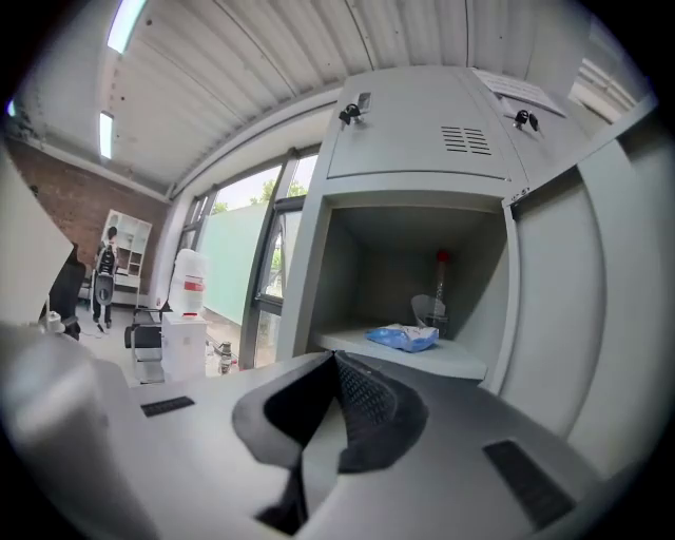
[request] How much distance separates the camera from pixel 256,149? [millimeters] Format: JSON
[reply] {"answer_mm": 1404}
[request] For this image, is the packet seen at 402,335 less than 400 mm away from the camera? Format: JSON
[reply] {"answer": true}
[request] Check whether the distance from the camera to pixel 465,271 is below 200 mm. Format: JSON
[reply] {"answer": false}
